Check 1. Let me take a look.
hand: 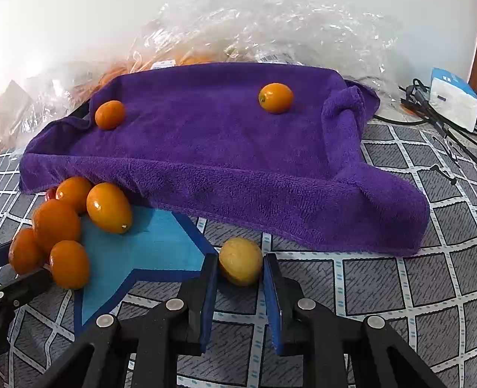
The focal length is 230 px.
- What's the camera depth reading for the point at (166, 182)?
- 13.6 cm
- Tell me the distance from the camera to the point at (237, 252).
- 10.8 cm
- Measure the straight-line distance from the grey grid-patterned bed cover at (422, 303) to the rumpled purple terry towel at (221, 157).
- 17.6 cm
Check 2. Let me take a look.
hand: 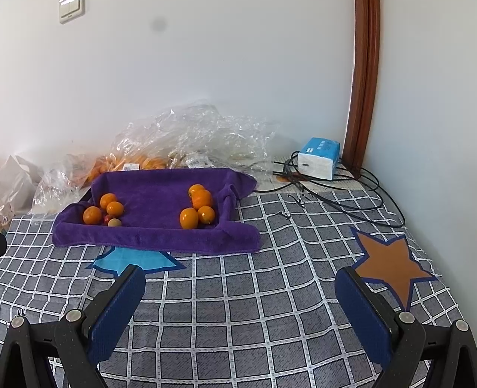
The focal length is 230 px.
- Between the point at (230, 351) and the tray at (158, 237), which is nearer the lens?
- the point at (230, 351)
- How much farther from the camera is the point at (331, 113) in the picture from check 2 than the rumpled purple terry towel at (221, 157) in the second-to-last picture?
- 43.3 cm
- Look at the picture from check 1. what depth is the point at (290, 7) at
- 27.1 cm
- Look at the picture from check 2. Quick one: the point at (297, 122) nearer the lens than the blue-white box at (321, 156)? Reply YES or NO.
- NO
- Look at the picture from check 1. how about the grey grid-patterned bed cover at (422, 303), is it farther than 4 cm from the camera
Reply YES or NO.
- YES
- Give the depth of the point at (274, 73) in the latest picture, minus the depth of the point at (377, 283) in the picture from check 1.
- 44.2 cm
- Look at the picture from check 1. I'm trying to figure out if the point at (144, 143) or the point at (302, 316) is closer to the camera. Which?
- the point at (302, 316)
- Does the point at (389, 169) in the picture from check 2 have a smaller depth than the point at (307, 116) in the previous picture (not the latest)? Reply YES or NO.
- NO
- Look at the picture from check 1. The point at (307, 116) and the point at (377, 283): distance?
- 16.7 cm
